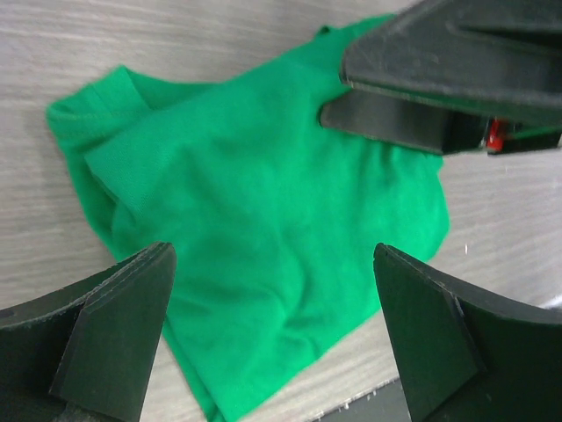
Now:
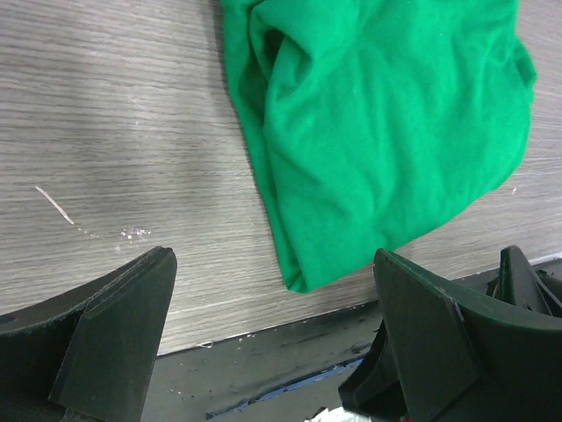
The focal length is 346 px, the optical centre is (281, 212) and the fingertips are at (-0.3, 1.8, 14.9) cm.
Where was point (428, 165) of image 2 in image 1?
[333, 259]
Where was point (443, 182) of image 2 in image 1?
[360, 271]
